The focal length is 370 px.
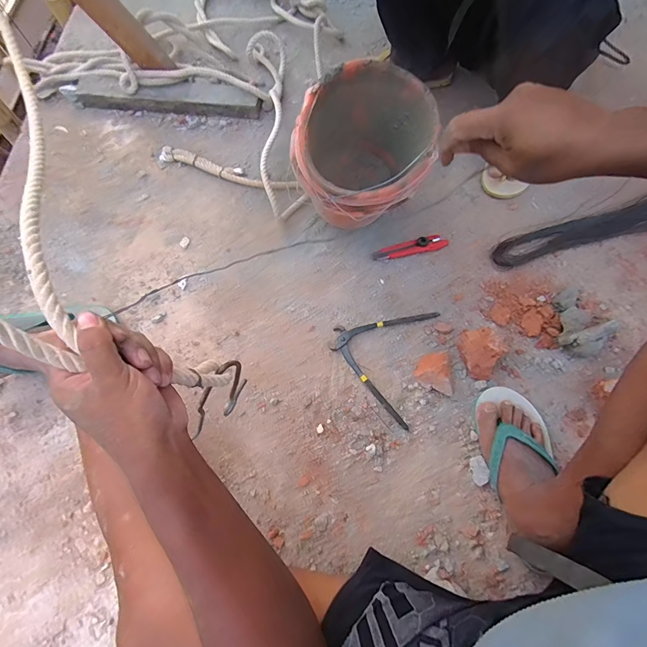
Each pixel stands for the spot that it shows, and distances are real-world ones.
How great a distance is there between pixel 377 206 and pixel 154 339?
47.6 cm

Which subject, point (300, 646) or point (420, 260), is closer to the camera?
point (300, 646)

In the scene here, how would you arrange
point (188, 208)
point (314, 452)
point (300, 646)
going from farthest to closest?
point (188, 208)
point (314, 452)
point (300, 646)

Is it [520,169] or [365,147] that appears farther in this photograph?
[365,147]

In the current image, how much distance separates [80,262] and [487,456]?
849mm

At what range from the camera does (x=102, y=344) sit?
270 millimetres

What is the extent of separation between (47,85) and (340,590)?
3.726 ft

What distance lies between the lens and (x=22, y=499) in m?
0.63

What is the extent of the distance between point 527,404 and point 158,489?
1.955 feet

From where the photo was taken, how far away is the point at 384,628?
401 millimetres

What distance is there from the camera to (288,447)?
644mm

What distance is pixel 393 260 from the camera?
73.8cm

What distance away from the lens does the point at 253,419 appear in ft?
2.17

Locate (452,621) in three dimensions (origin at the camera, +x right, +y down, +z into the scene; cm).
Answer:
(14.4, 33.4, 41.6)

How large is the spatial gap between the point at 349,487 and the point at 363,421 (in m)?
0.11

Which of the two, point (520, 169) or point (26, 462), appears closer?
point (520, 169)

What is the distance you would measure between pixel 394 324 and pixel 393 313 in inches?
0.87

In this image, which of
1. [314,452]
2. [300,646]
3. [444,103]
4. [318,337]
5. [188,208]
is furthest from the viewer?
[444,103]

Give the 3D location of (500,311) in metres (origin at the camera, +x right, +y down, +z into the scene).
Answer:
(0.340, -0.024, 0.714)

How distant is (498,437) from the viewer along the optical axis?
60.1 centimetres

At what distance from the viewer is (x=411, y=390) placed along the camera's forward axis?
0.67 m

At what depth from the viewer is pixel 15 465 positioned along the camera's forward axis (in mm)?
648

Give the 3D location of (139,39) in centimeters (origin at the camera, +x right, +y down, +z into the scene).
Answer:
(-36.6, -56.6, 73.9)
